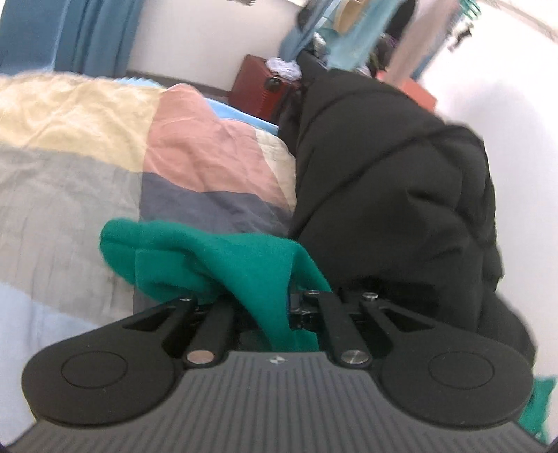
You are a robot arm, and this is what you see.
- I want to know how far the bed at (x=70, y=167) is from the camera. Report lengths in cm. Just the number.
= 19.8
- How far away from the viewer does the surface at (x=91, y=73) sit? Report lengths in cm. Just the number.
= 106.2
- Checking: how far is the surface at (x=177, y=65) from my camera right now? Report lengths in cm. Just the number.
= 154.6
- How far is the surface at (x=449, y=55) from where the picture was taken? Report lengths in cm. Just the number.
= 125.3
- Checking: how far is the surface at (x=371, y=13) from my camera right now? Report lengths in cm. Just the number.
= 74.5
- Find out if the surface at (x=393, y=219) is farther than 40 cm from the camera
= no
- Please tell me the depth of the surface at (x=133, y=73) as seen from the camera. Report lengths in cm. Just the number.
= 147.0
